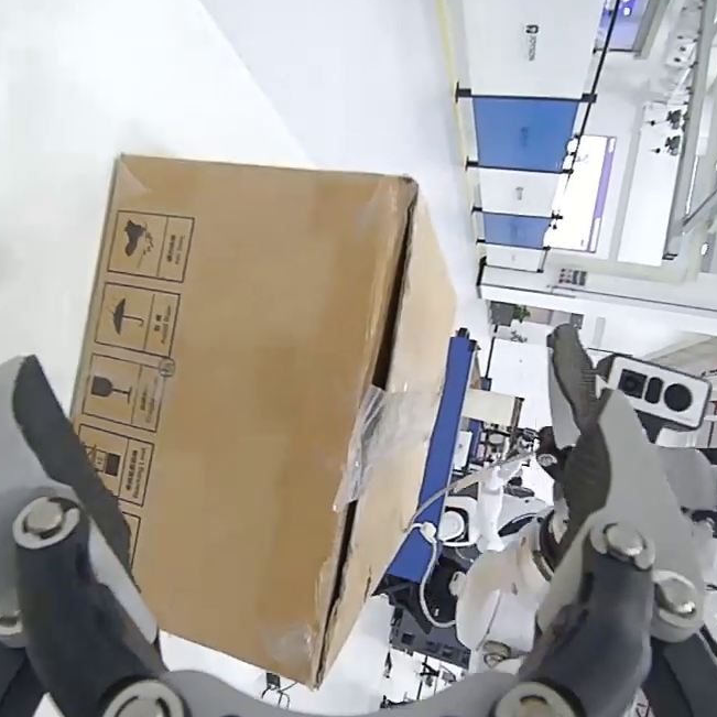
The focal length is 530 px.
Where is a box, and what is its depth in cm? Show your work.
Pixel: (269, 326)
Edge pixels: (210, 647), (298, 170)
Span in pixels = √((298 − 210)² + (647 − 170)²) = 485 px
Physical span ≈ 23.9 cm
Distance from the camera = focal length × physical span / span in pixels = 530 × 23.9 / 485 = 26.1 cm
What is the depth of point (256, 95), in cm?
39.4
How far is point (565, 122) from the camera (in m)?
4.22
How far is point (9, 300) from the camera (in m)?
0.23
